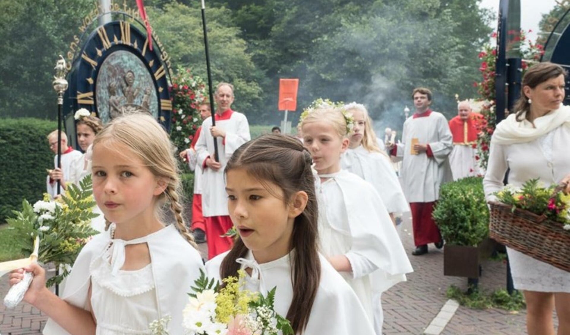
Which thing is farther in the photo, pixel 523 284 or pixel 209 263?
pixel 523 284

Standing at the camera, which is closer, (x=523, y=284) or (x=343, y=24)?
(x=523, y=284)

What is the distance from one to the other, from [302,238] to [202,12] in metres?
4.20

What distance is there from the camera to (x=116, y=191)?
2541 millimetres

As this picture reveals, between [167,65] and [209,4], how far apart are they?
28.0 m

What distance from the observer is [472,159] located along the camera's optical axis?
1259cm

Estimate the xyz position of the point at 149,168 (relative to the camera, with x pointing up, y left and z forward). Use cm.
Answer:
(-1, 52, 270)

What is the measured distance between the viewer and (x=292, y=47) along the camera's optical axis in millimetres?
37656

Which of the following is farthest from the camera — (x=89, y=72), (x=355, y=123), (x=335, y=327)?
(x=89, y=72)

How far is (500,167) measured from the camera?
4.98m

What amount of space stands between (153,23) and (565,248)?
89.0ft

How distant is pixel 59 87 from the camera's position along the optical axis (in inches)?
200

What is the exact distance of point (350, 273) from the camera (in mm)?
3561

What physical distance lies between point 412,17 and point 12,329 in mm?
35319

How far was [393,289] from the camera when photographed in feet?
26.0

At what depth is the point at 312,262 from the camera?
7.99 feet

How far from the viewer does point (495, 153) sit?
4.93 meters

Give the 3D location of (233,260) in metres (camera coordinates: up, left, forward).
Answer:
(-0.34, 0.19, 2.55)

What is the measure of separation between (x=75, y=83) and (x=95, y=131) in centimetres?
152

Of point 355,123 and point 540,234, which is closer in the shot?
point 540,234

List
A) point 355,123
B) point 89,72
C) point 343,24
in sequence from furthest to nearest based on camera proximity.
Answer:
point 343,24 → point 89,72 → point 355,123

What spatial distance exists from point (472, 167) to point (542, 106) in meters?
8.11

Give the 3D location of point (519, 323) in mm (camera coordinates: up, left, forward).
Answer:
(-1415, -2122, 6344)
